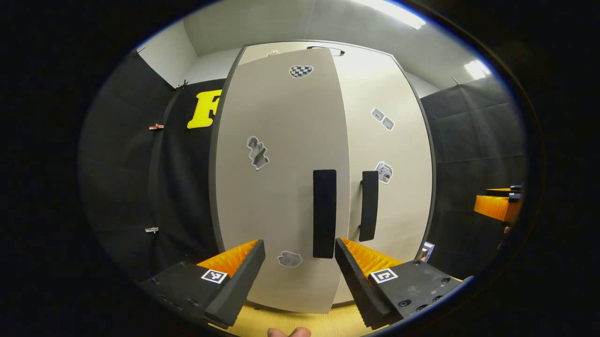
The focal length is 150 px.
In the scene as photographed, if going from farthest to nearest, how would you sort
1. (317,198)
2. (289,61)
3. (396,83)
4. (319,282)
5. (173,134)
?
1. (173,134)
2. (396,83)
3. (289,61)
4. (319,282)
5. (317,198)

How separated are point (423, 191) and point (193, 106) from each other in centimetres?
117.9

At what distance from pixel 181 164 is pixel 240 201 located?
729mm

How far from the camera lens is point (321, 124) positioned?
19.9cm

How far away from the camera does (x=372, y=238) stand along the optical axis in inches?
7.84

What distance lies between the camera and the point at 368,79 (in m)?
0.277

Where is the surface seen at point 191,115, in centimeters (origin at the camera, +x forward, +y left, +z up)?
(69.8, 66.9, 39.2)

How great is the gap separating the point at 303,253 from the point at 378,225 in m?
0.159

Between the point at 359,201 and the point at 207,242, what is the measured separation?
0.893 m

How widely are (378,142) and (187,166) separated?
0.898 metres

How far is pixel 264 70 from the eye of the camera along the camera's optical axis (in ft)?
0.822

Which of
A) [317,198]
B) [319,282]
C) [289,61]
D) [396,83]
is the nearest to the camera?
[317,198]

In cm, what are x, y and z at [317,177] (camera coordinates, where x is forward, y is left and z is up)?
(15.9, -2.0, -0.8)

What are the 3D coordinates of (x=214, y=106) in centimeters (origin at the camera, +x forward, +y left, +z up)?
(73.9, 52.4, 45.4)

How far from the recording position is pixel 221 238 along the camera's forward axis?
0.254m

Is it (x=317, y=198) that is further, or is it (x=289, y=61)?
(x=289, y=61)

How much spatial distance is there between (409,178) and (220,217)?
1.292 ft

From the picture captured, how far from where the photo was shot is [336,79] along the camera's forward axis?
0.195 m

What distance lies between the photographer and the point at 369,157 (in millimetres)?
259

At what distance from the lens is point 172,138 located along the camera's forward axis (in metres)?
0.653

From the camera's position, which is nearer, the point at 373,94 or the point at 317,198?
the point at 317,198

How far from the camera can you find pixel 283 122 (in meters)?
0.220
